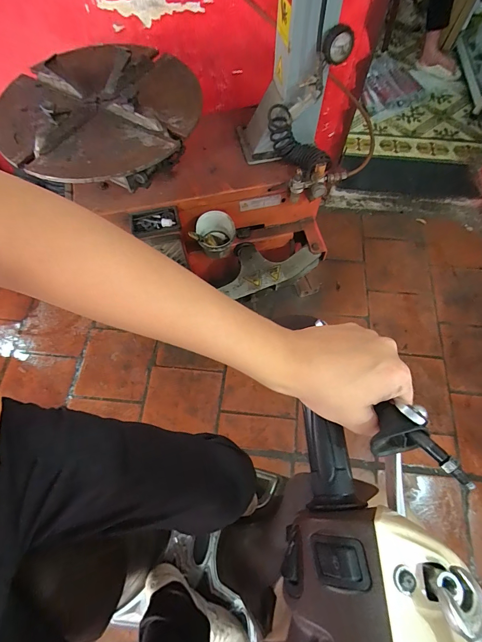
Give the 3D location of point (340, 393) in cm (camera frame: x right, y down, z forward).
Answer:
(7.7, 5.6, 24.4)

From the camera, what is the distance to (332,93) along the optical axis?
1.14m

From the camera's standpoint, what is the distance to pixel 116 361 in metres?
1.34

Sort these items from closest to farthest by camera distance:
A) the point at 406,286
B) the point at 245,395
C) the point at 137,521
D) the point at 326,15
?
the point at 137,521, the point at 326,15, the point at 245,395, the point at 406,286

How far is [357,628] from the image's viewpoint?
0.18 meters

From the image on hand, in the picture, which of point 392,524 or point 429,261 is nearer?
point 392,524

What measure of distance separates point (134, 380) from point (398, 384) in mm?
1204

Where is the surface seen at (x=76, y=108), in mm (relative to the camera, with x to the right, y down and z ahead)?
(-441, -570, 848)

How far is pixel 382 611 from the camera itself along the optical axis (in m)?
0.18

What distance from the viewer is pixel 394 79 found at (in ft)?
6.55

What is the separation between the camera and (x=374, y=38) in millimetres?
1038

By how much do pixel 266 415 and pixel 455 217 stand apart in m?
1.44

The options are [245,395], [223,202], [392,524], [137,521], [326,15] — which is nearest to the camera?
[392,524]

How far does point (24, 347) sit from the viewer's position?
1377 millimetres

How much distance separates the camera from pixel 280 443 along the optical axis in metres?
1.20

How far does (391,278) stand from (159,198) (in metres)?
1.10

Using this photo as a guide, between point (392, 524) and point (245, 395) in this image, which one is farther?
point (245, 395)

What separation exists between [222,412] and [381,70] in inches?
90.74

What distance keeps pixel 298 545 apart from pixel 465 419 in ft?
4.45

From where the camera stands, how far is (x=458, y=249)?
1.59 m

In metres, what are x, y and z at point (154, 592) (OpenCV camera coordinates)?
(-0.190, 0.597, 0.695)

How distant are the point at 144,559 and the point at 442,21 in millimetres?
2980

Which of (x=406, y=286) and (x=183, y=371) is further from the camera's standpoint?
(x=406, y=286)
